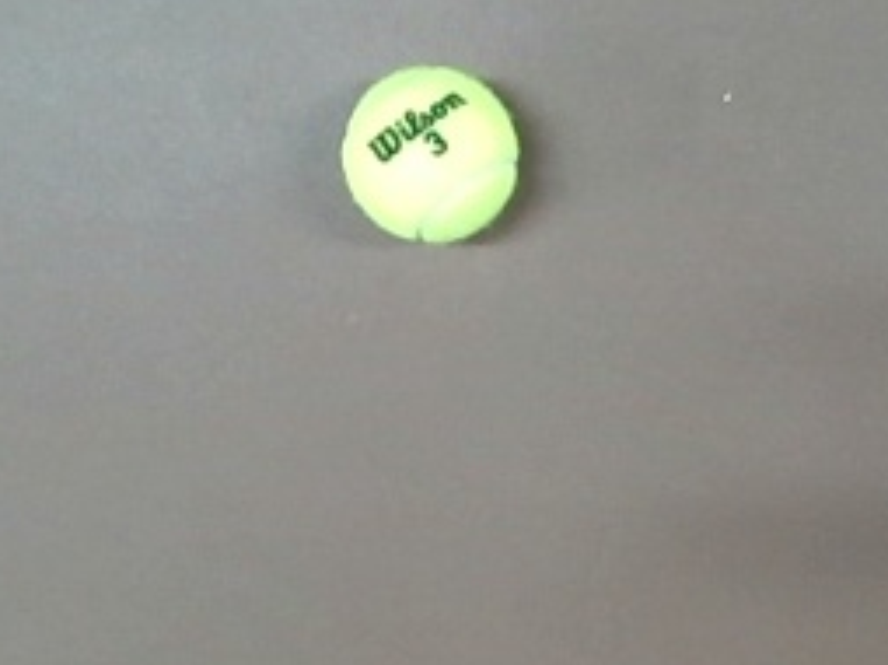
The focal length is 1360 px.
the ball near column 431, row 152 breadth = 6.6 cm
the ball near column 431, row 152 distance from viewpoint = 51.4 cm
